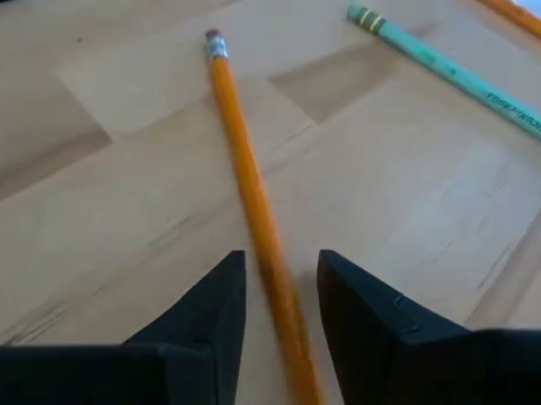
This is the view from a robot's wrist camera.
[request] Depth estimate for the spot at (74,108), please.
[reply] approximately 127mm
[request] how far is the spot at (259,331) from the spot at (502,272) in real life
[reply] approximately 88mm
[request] What's the distance between the spot at (170,240) and the spot at (74,108)?
[reply] approximately 63mm
